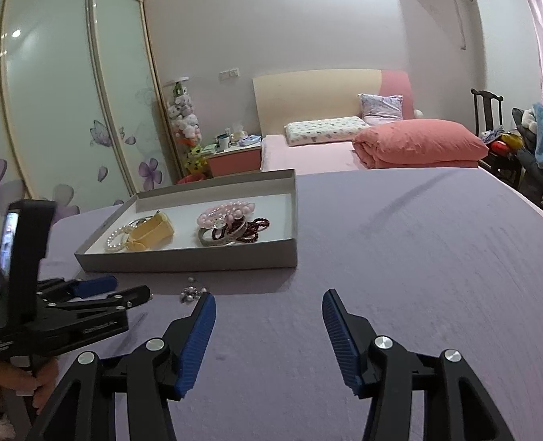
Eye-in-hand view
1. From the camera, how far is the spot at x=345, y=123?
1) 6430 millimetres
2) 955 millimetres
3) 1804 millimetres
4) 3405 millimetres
3
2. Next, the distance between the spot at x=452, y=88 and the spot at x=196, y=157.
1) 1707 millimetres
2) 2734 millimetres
2
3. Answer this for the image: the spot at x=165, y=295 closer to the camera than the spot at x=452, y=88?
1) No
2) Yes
2
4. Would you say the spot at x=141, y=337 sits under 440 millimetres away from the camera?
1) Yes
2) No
1
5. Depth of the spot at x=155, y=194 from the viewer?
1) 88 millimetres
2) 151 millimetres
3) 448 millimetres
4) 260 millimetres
3
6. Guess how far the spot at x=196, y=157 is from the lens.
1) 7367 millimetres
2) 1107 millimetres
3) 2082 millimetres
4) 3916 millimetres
3
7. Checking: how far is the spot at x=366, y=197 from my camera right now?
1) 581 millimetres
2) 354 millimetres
2
